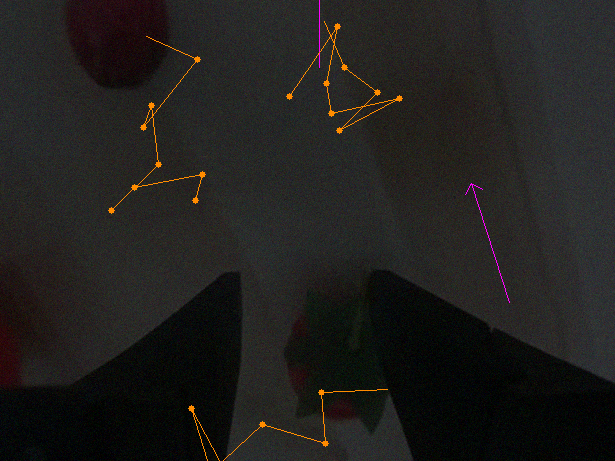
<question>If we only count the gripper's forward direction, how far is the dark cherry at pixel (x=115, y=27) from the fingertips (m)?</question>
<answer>0.006 meters</answer>
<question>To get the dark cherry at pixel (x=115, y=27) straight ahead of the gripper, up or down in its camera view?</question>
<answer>up</answer>
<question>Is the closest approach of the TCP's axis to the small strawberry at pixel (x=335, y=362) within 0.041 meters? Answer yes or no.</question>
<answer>yes</answer>
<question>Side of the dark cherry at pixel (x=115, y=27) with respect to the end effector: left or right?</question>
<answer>left</answer>
